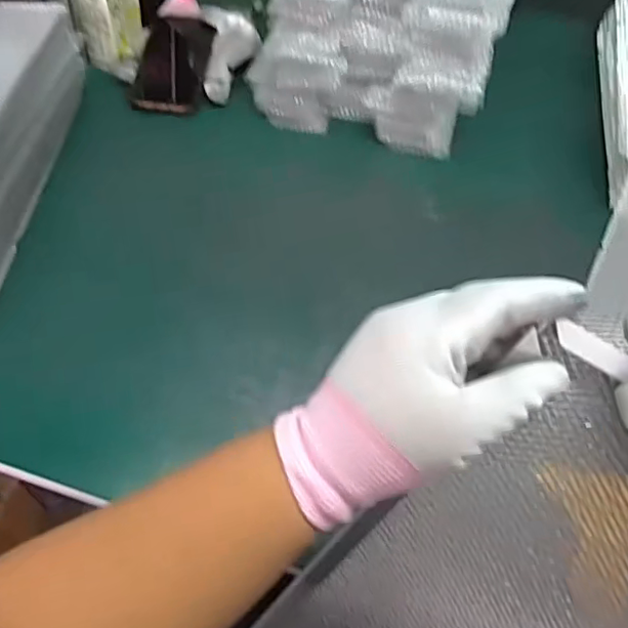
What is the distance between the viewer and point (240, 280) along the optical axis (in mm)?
584

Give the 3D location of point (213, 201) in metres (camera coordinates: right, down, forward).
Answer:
(-0.107, -0.119, 0.604)

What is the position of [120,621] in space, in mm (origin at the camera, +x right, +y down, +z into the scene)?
(-87, 137, 253)

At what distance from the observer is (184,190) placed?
0.601m

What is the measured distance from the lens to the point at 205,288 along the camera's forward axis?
1.883 feet

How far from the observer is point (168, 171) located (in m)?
0.605

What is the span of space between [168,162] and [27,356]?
253mm

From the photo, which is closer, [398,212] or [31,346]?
[31,346]

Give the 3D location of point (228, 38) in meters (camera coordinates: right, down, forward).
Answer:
(-0.105, -0.334, 0.696)

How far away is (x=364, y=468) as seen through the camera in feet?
0.870

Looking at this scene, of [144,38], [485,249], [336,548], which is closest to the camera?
[336,548]

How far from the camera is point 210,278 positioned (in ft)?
1.898

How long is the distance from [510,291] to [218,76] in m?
0.538

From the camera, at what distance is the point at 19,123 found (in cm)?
50.8

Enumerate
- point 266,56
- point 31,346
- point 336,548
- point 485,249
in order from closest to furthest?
point 336,548, point 31,346, point 485,249, point 266,56

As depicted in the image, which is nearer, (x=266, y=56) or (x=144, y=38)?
(x=266, y=56)

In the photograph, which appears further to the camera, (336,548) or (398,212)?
(398,212)

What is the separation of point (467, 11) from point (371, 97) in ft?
0.428

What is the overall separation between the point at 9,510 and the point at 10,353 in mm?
568

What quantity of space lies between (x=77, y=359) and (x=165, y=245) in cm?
14.3

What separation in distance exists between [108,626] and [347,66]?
546 mm

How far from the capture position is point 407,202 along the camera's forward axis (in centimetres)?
61.1

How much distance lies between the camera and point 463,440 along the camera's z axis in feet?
0.868
